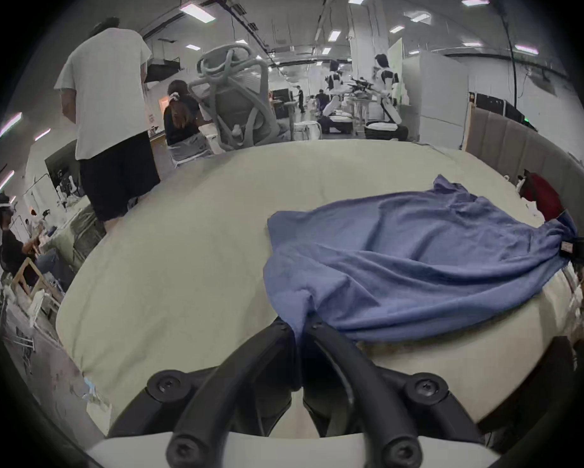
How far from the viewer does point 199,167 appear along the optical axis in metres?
0.850

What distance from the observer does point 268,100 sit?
0.903 meters

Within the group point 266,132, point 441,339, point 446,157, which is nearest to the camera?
point 441,339

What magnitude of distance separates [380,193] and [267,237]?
0.307 m

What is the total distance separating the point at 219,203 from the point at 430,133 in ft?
11.318

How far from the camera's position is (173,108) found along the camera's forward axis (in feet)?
3.284

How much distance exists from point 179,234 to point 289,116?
126.1 centimetres

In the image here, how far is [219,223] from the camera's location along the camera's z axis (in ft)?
1.318

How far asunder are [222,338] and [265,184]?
0.435 meters

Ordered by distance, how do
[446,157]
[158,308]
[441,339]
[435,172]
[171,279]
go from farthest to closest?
[446,157] > [435,172] > [171,279] > [158,308] > [441,339]

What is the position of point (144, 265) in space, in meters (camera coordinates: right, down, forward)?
(-0.337, 0.070, 0.319)

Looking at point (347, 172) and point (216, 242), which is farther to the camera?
point (347, 172)

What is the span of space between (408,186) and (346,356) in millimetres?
527

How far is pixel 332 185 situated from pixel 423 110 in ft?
10.224

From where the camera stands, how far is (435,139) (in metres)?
2.185

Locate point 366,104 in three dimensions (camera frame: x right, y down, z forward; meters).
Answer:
(1.462, -2.609, 2.810)

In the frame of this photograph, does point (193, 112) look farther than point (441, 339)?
Yes

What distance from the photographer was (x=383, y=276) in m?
0.203

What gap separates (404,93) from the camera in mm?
2196

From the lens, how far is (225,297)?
248mm

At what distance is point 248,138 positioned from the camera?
3.388 feet

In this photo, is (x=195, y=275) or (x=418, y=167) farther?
(x=418, y=167)

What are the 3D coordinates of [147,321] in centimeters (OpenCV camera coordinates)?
(-24.3, 14.5, 21.4)
